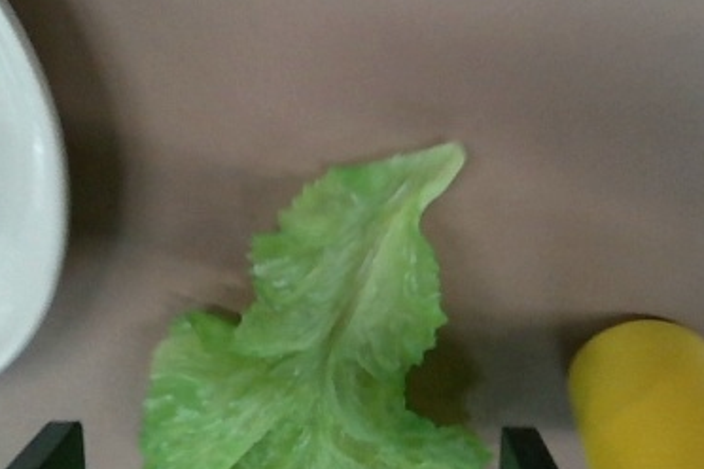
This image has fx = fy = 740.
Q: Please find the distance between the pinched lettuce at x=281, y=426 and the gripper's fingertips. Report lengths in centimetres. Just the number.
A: 9.5
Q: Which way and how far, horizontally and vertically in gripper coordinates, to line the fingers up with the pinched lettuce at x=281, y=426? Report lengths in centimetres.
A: 1.1 left; 3.7 down
